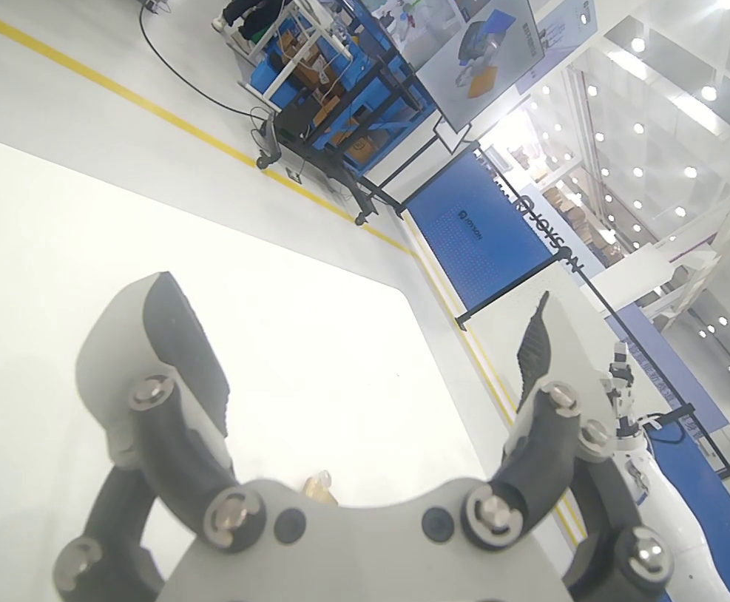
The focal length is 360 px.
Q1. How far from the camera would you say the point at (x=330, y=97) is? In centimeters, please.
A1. 300.5

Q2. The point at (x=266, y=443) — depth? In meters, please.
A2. 0.377

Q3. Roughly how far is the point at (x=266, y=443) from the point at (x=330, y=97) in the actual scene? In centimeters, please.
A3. 326.9

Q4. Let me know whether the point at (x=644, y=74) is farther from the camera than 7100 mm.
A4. No

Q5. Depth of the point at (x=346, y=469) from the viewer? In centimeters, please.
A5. 44.3

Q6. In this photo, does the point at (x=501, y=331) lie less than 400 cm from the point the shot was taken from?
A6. Yes

